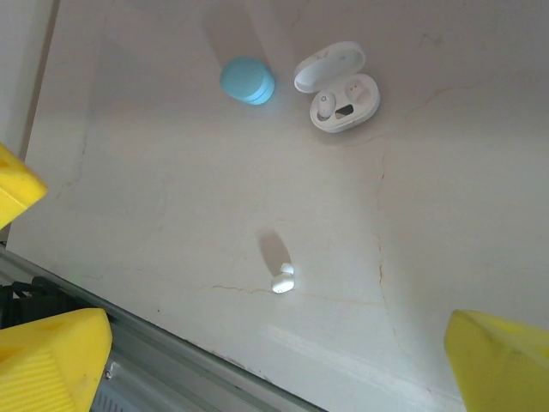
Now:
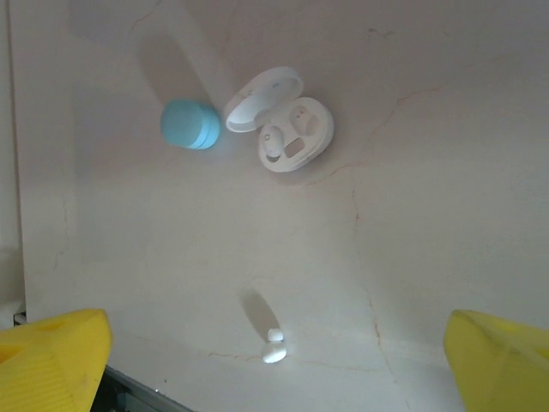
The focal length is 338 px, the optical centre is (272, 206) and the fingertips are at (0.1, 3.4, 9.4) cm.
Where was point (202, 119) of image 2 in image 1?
[264, 77]
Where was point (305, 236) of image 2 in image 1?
[334, 189]
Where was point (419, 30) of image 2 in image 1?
[463, 41]
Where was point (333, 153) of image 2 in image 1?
[372, 124]
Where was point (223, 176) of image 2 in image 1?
[267, 130]
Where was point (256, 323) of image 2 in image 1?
[268, 260]
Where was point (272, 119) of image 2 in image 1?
[328, 87]
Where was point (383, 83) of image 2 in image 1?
[427, 76]
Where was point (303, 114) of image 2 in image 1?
[356, 88]
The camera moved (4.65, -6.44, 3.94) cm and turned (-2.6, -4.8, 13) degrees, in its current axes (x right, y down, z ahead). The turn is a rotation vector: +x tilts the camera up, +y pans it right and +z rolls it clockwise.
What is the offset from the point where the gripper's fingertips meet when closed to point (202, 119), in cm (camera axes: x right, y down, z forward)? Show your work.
In image 1: (264, 77)
Lens distortion: small
Corrected for the turn = (264, 77) rotated by (2.6, 4.8, -13) degrees = (261, 62)
Disparity in x = 261 - 202 = 59 px
Pixels from centre = 261 - 272 = -11 px
Depth = (focal length · move right - pixels from centre · move ahead) / disparity = (338 · 4.65 - (-11) · 3.94) / 59 = (1571.7 - (-43.34)) / 59 = 1615.04 / 59 = 27.4 cm
Right of the camera = (x - centre x) · depth / focal length = (202 - 272) · 27.4 / 338 = -5.7 cm
Down from the camera = (y - centre y) · depth / focal length = (119 - 206) · 27.4 / 338 = -7.1 cm
From the fingertips = (right, down, depth) - fingertips = (-5.7, -7.1, 27.4) - (0.1, 3.4, 9.4) = (-5.8, -10.5, 18.0) cm
Is that point where the fingertips would close? no
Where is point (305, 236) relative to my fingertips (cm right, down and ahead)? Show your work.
In image 1: (334, 189)
Lens distortion: small
Corrected for the turn = (334, 189) rotated by (2.6, 4.8, -13) degrees = (357, 156)
Disparity in y = 156 - 236 = -80 px
Pixels from centre = 156 - 206 = -50 px
Depth = (focal length · move down - pixels from centre · move ahead) / disparity = (338 · (-6.44) - (-50) · 3.94) / (-80) = (-2176.72 - (-197)) / (-80) = -1979.72 / (-80) = 24.7 cm
Right of the camera = (x - centre x) · depth / focal length = (305 - 272) · 24.7 / 338 = 2.4 cm
Down from the camera = (y - centre y) · depth / focal length = (236 - 206) · 24.7 / 338 = 2.2 cm
From the fingertips = (right, down, depth) - fingertips = (2.4, 2.2, 24.7) - (0.1, 3.4, 9.4) = (2.3, -1.2, 15.3) cm
Is that point where the fingertips would close? no
